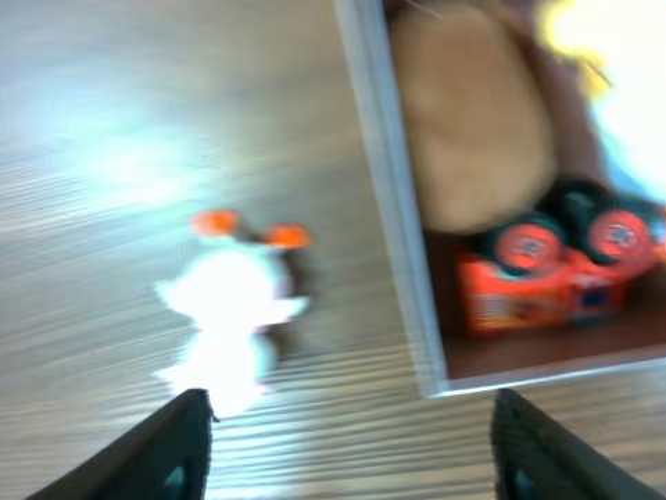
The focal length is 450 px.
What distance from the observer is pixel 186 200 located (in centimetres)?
30.4

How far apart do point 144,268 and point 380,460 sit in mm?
212

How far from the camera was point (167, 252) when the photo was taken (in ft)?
1.02

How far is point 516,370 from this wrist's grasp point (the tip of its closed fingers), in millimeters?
150

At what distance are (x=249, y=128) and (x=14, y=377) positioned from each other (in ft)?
0.84

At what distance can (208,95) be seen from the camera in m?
0.29

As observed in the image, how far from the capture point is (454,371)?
0.23 metres

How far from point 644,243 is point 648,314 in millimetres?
52

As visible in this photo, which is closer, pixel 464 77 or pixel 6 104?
pixel 464 77

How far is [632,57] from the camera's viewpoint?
0.695 feet

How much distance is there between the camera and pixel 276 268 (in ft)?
0.92

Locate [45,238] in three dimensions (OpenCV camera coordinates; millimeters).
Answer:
(-200, -8, 321)

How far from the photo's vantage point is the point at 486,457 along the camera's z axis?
12.00 inches

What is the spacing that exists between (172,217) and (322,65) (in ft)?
0.46

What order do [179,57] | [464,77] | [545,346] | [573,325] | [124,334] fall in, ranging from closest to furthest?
[464,77] → [545,346] → [573,325] → [179,57] → [124,334]

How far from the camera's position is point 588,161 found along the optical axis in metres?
0.26

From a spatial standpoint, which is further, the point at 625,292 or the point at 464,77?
the point at 625,292

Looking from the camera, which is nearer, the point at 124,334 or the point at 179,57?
the point at 179,57

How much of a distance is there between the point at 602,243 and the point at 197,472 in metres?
0.23

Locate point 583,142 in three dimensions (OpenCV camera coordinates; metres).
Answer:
(0.150, -0.065, 0.262)

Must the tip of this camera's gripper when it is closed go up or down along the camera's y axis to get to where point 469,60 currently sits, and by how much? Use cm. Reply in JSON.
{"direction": "up", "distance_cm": 12.5}

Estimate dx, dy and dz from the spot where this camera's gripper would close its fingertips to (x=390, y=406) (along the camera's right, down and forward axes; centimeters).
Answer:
(3.6, 7.4, 21.3)

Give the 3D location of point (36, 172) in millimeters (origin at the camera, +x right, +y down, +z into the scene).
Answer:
(-202, -52, 315)

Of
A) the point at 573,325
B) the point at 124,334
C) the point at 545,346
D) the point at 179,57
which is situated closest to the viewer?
the point at 545,346

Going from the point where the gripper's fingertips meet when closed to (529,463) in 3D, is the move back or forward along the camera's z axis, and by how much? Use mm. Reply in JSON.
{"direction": "back", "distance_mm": 21}

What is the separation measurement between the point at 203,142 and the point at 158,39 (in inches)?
2.72

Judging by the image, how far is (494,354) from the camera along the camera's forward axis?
0.786ft
